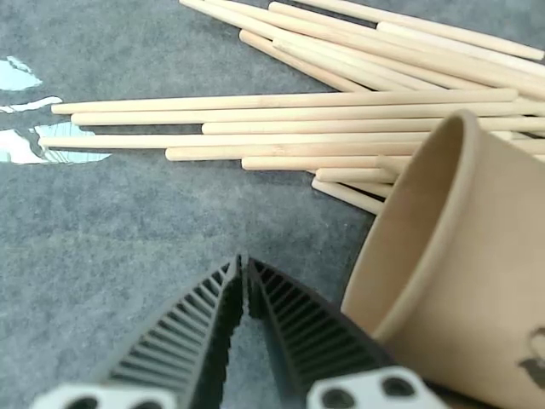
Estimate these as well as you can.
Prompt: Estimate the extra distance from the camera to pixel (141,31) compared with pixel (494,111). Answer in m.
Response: 0.03 m farther.

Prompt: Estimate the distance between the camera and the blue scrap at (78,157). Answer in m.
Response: Estimated at 0.17 m.

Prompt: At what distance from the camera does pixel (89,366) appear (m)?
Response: About 0.15 m.

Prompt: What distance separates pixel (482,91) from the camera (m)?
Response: It's roughly 0.16 m from the lens.

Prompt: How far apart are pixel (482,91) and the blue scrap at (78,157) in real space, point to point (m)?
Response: Around 0.17 m, point to point.

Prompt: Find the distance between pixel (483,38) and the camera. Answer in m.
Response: Maybe 0.17 m.

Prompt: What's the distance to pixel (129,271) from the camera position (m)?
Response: Roughly 0.16 m.

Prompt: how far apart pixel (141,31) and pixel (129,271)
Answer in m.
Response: approx 0.11 m

